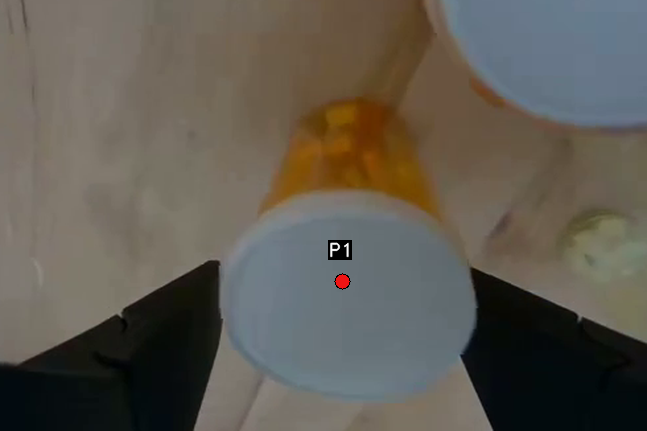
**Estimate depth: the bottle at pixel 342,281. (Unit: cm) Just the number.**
7.7

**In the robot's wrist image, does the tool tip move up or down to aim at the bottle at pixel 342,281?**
up

